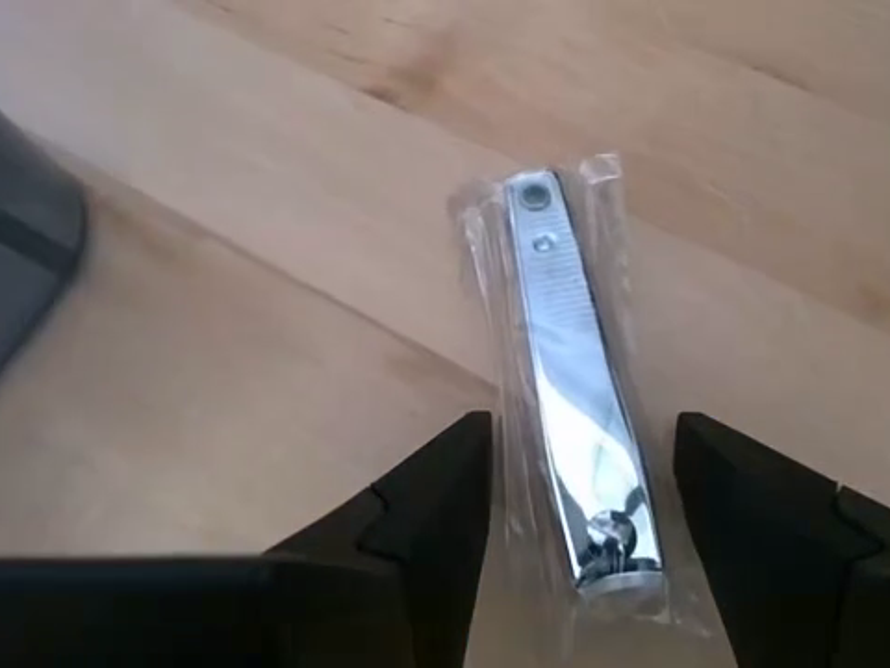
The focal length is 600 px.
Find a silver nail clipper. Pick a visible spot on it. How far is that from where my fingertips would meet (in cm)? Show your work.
Where the fingertips would meet: pixel (589, 445), depth: about 11.0 cm
Silver nail clipper: pixel (592, 451), depth: about 10.6 cm
Forward = object depth - fingertip depth = 10.6 - 11.0 = -0.4 cm
Right of the fingertips: about 0.0 cm
Down from the fingertips: about 0.0 cm
Total distance = sqrt(forward^2 + right^2 + down^2) = sqrt((-0.4)^2 + 0.0^2 + 0.0^2) = 0.4 cm
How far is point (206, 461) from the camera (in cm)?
11.5
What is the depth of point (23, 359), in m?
0.123
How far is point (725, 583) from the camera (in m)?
0.085
